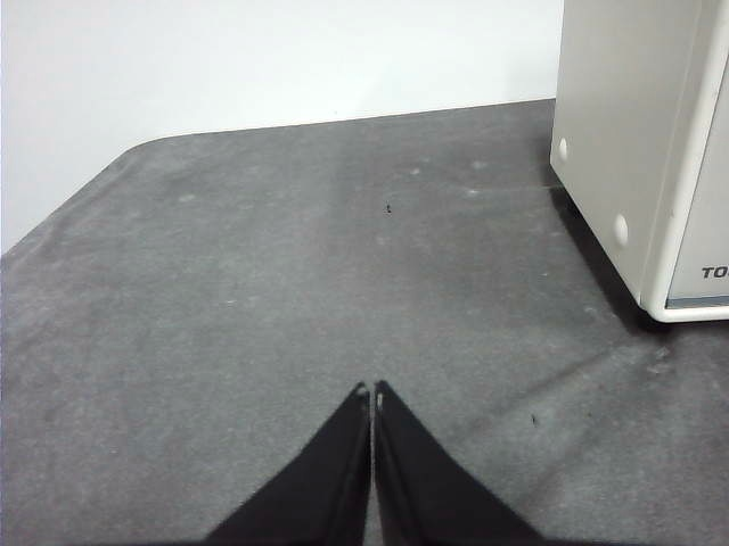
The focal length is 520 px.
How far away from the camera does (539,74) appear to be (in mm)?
667

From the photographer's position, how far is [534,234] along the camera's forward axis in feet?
1.31

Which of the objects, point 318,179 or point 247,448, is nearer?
point 247,448

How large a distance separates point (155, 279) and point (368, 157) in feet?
0.89

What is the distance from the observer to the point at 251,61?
64.6 centimetres

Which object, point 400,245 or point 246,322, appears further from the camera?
point 400,245

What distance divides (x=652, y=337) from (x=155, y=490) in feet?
0.89

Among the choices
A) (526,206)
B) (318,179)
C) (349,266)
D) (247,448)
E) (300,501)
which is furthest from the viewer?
(318,179)

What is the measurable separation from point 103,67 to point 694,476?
721 millimetres

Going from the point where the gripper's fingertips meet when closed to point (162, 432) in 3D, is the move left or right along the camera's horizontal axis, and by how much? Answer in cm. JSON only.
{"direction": "left", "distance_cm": 11.1}

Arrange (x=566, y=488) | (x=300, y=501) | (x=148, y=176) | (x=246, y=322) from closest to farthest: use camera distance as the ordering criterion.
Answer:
(x=300, y=501), (x=566, y=488), (x=246, y=322), (x=148, y=176)

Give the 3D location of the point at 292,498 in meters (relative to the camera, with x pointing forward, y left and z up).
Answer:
(0.074, 0.011, -0.032)

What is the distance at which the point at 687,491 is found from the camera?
0.705 feet

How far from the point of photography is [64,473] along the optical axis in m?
0.26

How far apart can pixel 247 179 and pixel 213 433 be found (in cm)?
34.8

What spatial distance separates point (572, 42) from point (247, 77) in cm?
43.2

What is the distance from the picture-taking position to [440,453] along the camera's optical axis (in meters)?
0.09

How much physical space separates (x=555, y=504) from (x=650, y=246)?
5.17 inches

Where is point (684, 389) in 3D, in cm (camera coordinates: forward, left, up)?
(25.9, -15.5, -5.8)

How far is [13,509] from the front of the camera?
24.3cm

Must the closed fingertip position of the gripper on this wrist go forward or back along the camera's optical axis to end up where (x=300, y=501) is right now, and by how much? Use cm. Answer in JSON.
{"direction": "back", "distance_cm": 6.0}

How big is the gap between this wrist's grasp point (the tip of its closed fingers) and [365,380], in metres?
0.16

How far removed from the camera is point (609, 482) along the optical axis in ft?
0.73

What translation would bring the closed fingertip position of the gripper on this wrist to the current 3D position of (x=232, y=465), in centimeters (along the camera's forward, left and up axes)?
(11.8, 6.8, -6.6)

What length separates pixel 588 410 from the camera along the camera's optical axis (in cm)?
25.5

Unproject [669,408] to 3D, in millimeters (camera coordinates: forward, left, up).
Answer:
(251, -143, -65)

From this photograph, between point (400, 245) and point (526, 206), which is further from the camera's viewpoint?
point (526, 206)
